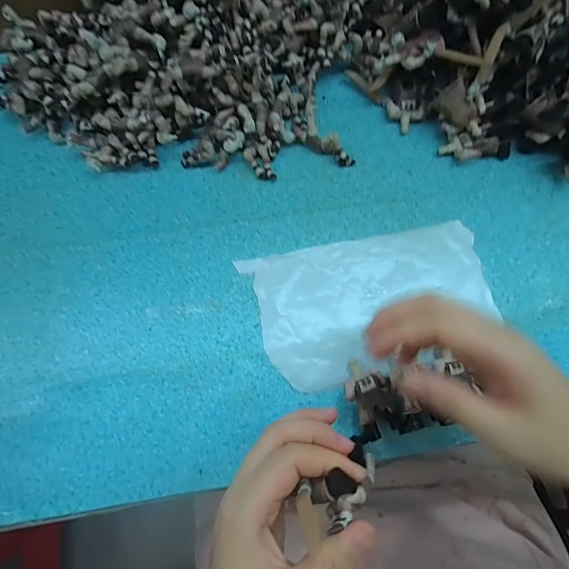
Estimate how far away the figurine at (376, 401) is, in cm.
27.3
